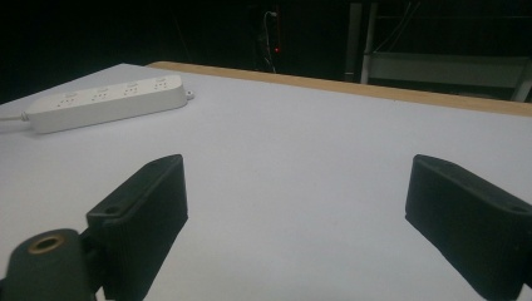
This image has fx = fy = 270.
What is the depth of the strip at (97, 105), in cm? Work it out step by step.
True size ≈ 22.6 cm
Opposite edges: (21, 118), (186, 90)
Size in pixels = √((186 − 21)² + (118 − 90)²) = 167 px
Distance = focal length × true size ÷ size in pixels = 270 × 22.6 ÷ 167 = 36.5 cm
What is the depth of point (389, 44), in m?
1.871
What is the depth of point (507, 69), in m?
1.428
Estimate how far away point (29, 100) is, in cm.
47.8
